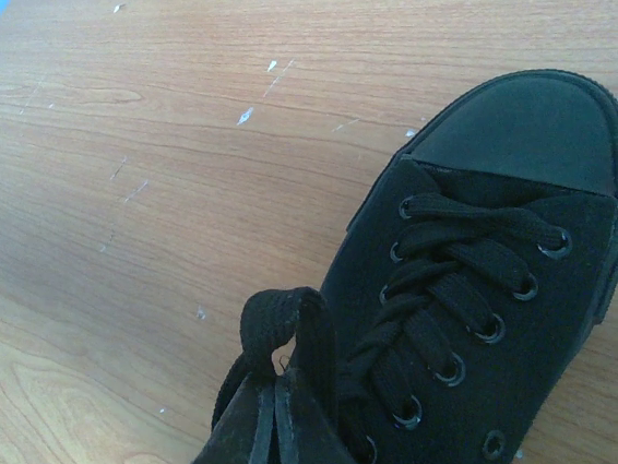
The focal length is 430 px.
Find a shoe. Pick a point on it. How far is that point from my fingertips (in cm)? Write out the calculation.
Where the fingertips would meet: pixel (273, 393), depth ≈ 9.5 cm
Shoe: pixel (471, 280), depth ≈ 12.4 cm
Ahead = object depth − fingertip depth = 12.4 − 9.5 = 2.9 cm
Right of the fingertips ≈ 5.8 cm
Down from the fingertips ≈ -2.3 cm
Distance = √(ahead² + right² + down²) = √(2.9² + 5.8² + (-2.3)²) = 6.9 cm
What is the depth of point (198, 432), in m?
0.20
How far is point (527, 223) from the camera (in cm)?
12.2
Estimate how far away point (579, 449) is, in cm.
13.7
